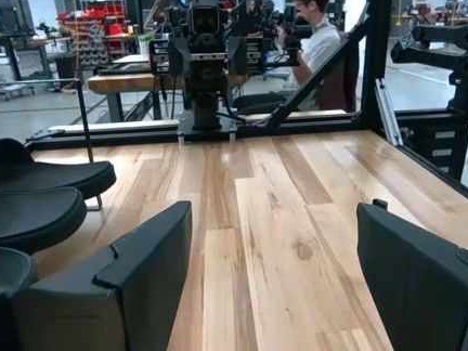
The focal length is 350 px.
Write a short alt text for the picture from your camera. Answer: A robot workstation with a bare wooden tabletop, black gripper fingers in front and a workshop behind.
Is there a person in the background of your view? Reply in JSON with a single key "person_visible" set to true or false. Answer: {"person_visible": true}
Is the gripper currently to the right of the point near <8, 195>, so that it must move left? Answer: yes
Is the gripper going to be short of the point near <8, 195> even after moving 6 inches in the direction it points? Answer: yes
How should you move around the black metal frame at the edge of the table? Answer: Slowly, keeping clear to avoid collisions.
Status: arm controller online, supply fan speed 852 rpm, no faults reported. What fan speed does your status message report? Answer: The reported fan speed is 852 rpm.
